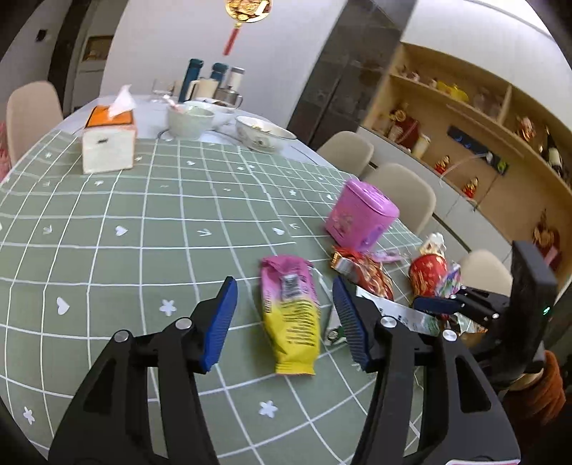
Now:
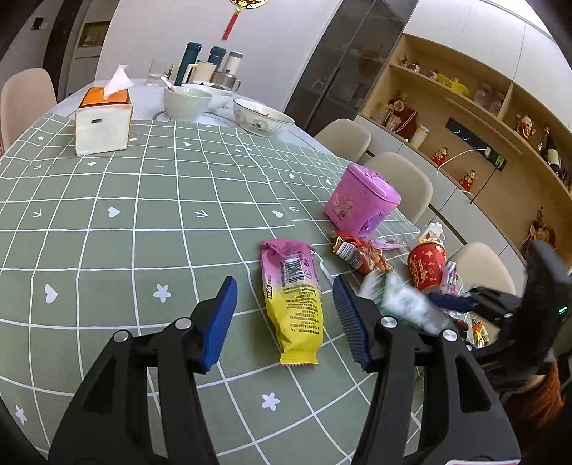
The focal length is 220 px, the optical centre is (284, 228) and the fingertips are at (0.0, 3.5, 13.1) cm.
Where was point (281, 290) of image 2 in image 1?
[279, 305]
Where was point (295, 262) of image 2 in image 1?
[293, 278]
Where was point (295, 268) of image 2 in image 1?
[293, 284]
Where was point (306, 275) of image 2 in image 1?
[304, 290]
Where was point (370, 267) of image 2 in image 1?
[367, 280]
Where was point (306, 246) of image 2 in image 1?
[304, 263]
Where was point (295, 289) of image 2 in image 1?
[293, 304]
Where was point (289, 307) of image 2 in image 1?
[286, 320]
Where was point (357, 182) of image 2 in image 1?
[355, 198]
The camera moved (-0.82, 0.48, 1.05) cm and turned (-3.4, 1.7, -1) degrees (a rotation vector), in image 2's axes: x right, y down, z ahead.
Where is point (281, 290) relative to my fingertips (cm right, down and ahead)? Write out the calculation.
Same point in image 1: (279, 305)
Lens distortion: small
Corrected for the turn = (279, 305) rotated by (3.4, -1.7, 1) degrees = (271, 291)
Shift in x = 271 − 281 = -10 px
Pixels from centre = 271 − 284 = -13 px
Depth = (focal length × move right − pixels from centre × move ahead) / shift = (220 × (-0.82) − (-13) × 1.05) / (-10) = (-180.4 − (-13.65)) / (-10) = -166.75 / (-10) = 16.7 cm
Right of the camera = (x − centre x) × depth / focal length = (281 − 284) × 16.7 / 220 = -0.2 cm
Down from the camera = (y − centre y) × depth / focal length = (290 − 228) × 16.7 / 220 = 4.7 cm
Offset = (right, down, depth) − fingertips = (-0.2, 4.7, 16.7) − (0.0, 3.5, 13.1) = (-0.2, 1.2, 3.6) cm
Between the fingers? no
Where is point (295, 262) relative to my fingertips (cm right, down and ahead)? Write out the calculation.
Same point in image 1: (293, 278)
Lens distortion: small
Corrected for the turn = (293, 278) rotated by (3.4, -1.7, 1) degrees = (286, 264)
Shift in x = 286 − 295 = -9 px, too small to triangulate
Estimated depth ≈ 19.3 cm
Right of the camera = (x − centre x) × depth / focal length = (295 − 284) × 19.3 / 220 = 1.0 cm
Down from the camera = (y − centre y) × depth / focal length = (262 − 228) × 19.3 / 220 = 3.0 cm
Offset = (right, down, depth) − fingertips = (1.0, 3.0, 19.3) − (0.0, 3.5, 13.1) = (1.0, -0.5, 6.2) cm
Between the fingers? no
